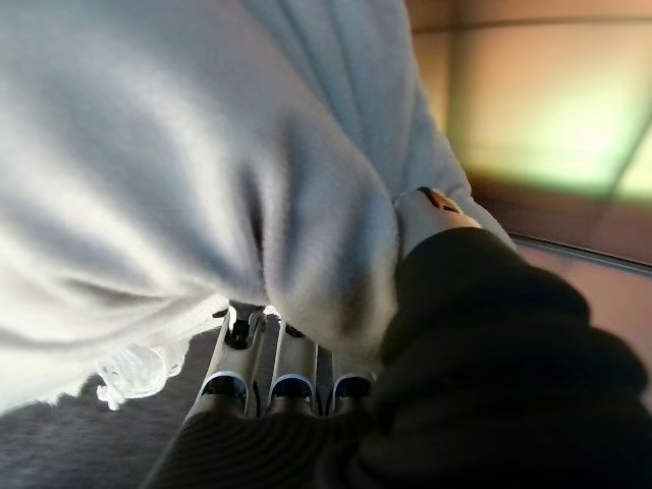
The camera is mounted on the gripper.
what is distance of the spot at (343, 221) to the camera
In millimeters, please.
Approx. 66 millimeters
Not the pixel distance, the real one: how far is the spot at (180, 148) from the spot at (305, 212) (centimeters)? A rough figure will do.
Approx. 3 centimeters
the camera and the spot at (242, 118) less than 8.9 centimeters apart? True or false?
True
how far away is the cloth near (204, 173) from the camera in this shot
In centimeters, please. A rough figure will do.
Approx. 6 centimeters
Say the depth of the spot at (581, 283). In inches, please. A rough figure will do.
Approx. 34 inches
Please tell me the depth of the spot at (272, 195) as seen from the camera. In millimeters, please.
Approx. 64 millimeters
